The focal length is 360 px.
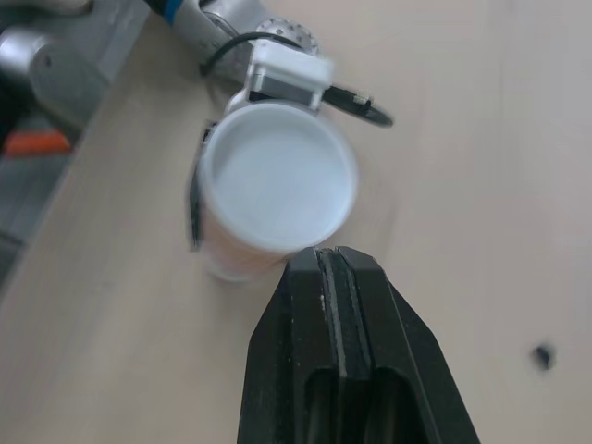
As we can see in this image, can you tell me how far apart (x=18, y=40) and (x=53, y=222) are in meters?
0.227

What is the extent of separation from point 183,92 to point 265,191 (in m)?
0.194

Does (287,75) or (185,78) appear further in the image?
(185,78)

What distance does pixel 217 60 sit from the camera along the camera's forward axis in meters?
0.288

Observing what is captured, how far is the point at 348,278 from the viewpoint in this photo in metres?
0.074

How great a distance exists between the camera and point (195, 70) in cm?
29.7

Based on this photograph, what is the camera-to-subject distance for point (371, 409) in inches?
2.40

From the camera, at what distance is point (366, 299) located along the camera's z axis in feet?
0.222

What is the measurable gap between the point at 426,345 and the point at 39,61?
0.443 m

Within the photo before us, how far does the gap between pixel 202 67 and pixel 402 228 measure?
0.720 feet

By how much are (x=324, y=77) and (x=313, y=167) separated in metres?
0.087

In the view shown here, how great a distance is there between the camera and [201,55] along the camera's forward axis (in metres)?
0.299

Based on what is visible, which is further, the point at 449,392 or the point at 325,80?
the point at 325,80

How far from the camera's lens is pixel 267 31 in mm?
263

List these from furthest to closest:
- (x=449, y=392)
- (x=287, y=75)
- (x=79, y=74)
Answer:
(x=79, y=74) → (x=287, y=75) → (x=449, y=392)

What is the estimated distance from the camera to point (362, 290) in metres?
0.070

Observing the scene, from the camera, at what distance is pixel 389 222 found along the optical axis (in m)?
0.322

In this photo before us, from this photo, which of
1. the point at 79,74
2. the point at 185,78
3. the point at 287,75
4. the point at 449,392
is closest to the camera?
the point at 449,392

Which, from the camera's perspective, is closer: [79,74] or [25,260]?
[25,260]

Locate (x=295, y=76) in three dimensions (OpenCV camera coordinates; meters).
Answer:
(0.001, -0.084, 0.205)

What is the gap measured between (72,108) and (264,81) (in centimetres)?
32.1

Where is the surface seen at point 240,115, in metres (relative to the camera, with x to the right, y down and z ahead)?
(-0.021, -0.042, 0.139)

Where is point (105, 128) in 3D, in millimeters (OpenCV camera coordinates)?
(-140, -72, 269)
